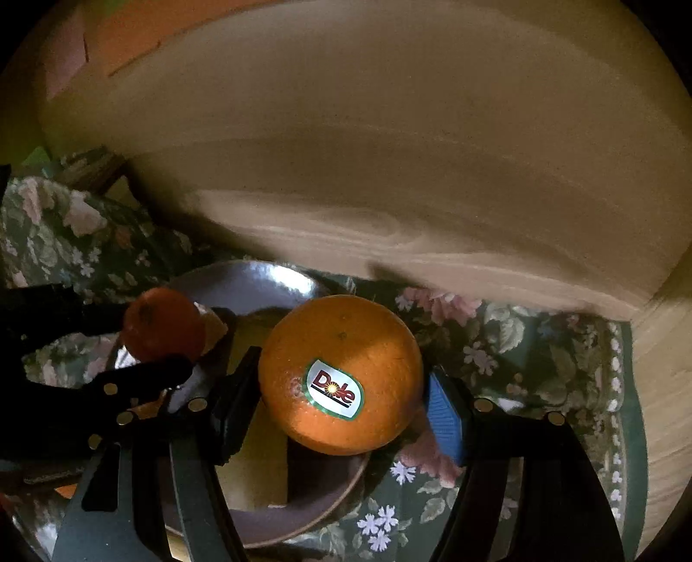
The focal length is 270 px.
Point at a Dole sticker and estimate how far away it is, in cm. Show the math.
Location: (342, 374)
Edge pixels: (304, 377), (363, 406)
Span in the image = sqrt((363 - 304)**2 + (406 - 377)**2) = 66 px
True span ~ 2.3 cm
Depth = focal length * true span / span in the image = 270 * 2.3 / 66 = 9.4 cm
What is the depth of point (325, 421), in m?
0.085
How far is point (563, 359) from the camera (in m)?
0.143
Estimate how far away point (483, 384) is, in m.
0.147
